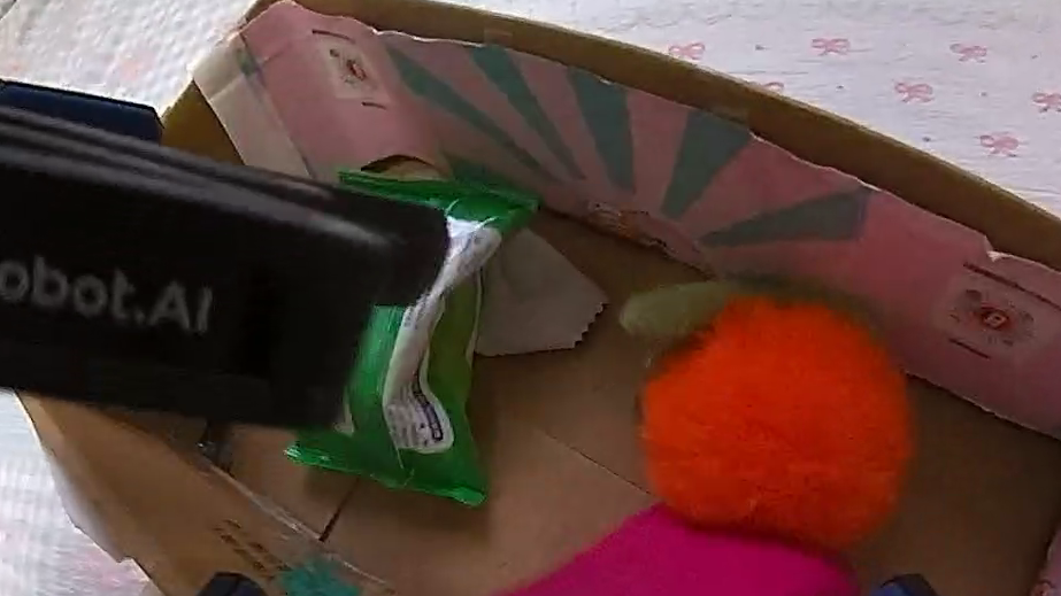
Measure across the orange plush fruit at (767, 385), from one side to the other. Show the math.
Real span ≈ 6.0 cm
Edges: (738, 527), (786, 293)
Span in pixels = √((786 - 738)² + (527 - 293)²) = 239 px
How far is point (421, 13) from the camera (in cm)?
18.4
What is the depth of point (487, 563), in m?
0.228
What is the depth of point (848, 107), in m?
0.242
